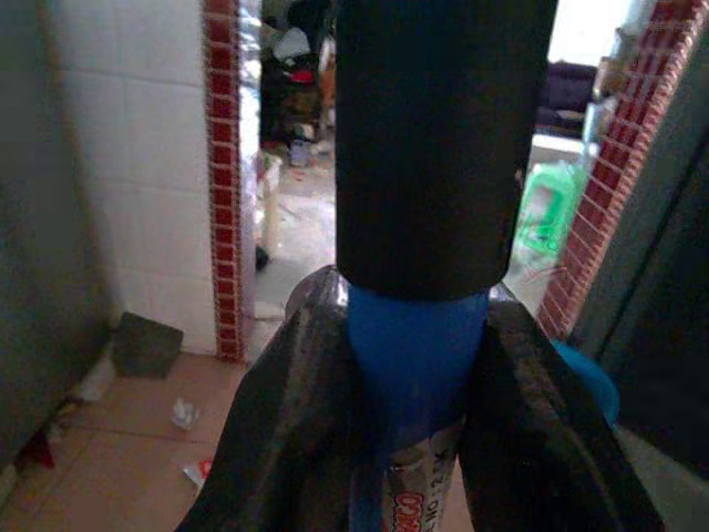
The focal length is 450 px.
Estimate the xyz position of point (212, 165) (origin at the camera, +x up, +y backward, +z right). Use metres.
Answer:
(0.197, -0.942, -0.299)

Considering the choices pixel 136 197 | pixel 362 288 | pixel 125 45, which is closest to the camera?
pixel 362 288

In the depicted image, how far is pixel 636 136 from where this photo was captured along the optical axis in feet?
3.059

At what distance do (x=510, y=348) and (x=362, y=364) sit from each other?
2.2cm

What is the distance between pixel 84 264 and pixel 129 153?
0.850 feet

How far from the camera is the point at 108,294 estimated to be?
1.094m

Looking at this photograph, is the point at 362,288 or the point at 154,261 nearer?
the point at 362,288

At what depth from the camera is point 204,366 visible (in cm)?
115.0

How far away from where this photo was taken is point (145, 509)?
842 mm

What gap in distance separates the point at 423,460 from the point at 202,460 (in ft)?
3.252

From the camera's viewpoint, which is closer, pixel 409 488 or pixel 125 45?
pixel 409 488

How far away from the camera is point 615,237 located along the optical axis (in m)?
0.995

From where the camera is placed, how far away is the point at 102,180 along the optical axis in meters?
0.982

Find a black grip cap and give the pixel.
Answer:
(434, 155)

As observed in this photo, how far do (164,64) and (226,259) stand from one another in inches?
16.56

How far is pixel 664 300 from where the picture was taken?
0.988 metres

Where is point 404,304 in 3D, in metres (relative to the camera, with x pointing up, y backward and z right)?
(-0.006, -0.061, 0.007)

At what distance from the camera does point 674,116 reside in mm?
880
